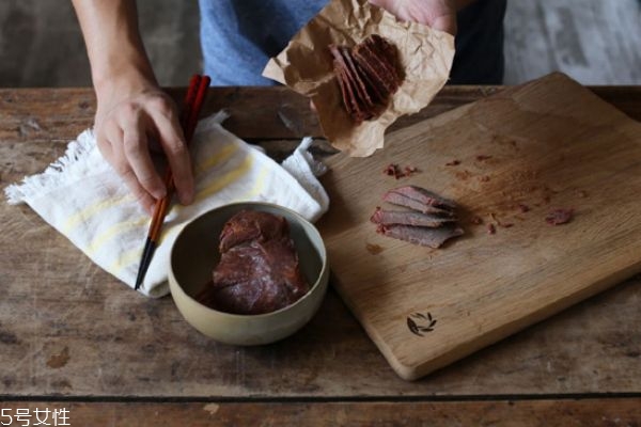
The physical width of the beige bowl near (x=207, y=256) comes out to 14.1 centimeters.
